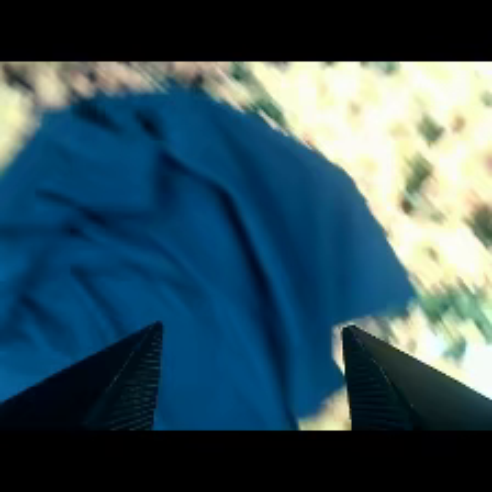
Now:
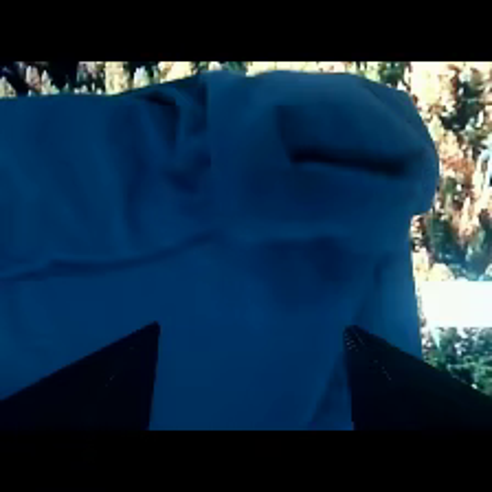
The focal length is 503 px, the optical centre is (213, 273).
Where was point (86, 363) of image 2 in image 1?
on the gripper
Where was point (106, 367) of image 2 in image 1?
on the gripper
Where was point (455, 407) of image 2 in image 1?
on the gripper
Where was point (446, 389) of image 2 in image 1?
on the gripper
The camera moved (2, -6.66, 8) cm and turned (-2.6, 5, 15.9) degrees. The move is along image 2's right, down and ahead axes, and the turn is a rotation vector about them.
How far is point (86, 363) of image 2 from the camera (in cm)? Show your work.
Same point in image 1: it moves with the camera, so can't triangulate
Depth by eye ≈ 13.9 cm
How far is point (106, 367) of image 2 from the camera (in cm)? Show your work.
Same point in image 1: it moves with the camera, so can't triangulate
Depth by eye ≈ 13.7 cm
